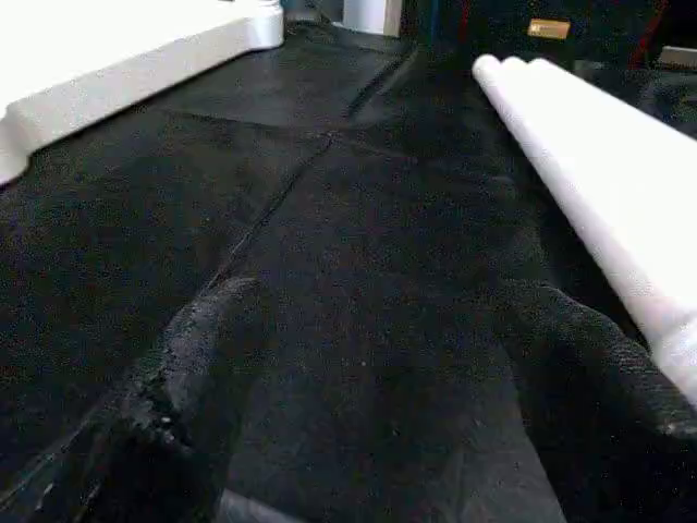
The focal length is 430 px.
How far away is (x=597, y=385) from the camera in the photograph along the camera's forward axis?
7.2 cm

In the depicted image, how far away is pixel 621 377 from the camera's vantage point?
0.070m

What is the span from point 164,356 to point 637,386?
0.074m

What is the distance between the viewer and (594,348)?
0.076 metres

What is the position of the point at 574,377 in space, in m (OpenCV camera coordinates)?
(0.041, 0.020, 0.077)

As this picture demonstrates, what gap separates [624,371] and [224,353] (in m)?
0.067

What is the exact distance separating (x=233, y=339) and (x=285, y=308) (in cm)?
12.5

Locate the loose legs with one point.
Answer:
(610,175)

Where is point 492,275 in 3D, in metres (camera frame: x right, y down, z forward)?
(0.075, 0.006, 0.225)

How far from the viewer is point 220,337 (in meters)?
0.074

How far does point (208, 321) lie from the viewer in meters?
0.075

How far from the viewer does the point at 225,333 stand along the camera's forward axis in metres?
0.076

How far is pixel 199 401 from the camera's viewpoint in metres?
0.064

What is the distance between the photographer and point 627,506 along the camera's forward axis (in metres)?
0.065

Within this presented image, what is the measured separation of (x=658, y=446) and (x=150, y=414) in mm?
71

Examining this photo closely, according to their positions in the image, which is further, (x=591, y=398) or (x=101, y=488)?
(x=591, y=398)
